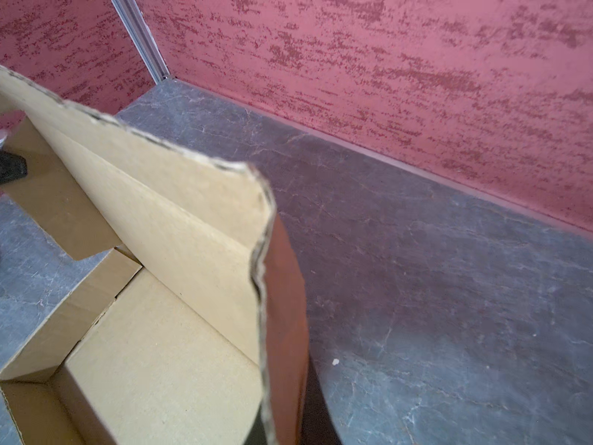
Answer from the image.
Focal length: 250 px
From this vantage point, how far off is pixel (119, 278)? Tell me briefly.
=> Somewhere near 29.9 cm.
What depth does the camera see pixel (110, 319) at? Tell me briefly.
=> Roughly 29.6 cm.
Looking at this photo, what's the depth of pixel (515, 182)? Answer in a sentence.
=> I'd estimate 35.0 cm.
pixel (506, 107) further than 20 cm from cam
Return a boolean.
=> True
